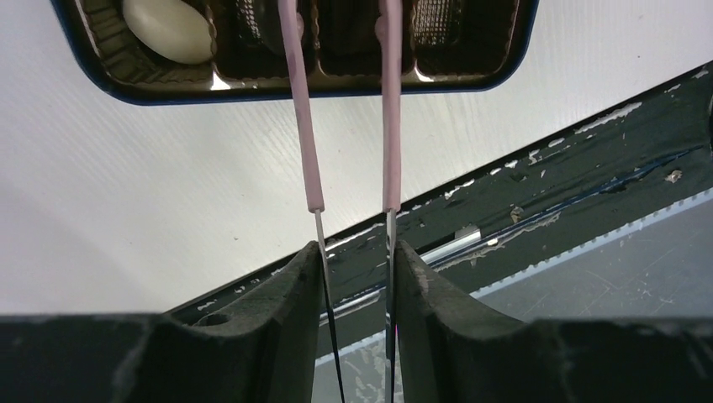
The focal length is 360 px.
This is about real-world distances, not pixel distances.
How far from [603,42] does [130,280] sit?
359 millimetres

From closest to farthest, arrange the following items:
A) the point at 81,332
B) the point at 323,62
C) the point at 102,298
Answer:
the point at 81,332
the point at 323,62
the point at 102,298

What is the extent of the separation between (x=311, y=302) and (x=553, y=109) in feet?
0.72

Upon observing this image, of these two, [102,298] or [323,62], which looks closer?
[323,62]

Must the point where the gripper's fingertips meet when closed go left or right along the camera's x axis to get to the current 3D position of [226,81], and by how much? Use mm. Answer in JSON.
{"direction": "left", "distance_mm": 55}

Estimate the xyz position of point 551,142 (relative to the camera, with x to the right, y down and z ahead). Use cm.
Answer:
(13.5, -4.3, 25.6)

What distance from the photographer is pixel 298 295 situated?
9.1 cm

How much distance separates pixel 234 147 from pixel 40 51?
3.97 inches

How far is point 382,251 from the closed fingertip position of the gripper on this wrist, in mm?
140

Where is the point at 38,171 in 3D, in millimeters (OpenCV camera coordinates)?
(-190, -18, 211)

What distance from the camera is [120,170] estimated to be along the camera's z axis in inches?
8.63

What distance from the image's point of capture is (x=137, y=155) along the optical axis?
8.49 inches

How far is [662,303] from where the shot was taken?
38.9 cm

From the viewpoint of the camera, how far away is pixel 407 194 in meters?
0.26

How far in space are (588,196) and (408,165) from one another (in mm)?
154

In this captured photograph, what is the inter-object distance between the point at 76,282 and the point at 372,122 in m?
0.24

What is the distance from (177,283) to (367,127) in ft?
0.61

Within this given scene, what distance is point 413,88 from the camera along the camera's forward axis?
6.39 inches

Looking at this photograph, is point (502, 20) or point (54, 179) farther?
point (54, 179)

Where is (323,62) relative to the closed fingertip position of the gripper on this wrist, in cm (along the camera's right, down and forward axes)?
(-1.5, -8.0, 1.0)

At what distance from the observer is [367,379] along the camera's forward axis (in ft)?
1.24

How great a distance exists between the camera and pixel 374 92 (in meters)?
0.16

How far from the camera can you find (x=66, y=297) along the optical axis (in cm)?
26.6

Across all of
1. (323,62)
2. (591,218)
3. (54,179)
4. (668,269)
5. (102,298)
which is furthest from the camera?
(668,269)

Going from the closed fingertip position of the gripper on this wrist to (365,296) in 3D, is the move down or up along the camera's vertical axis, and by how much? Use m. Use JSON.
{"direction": "down", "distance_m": 0.061}

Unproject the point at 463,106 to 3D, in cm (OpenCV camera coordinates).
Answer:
(6.5, -6.2, 23.1)

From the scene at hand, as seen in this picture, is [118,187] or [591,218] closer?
[118,187]
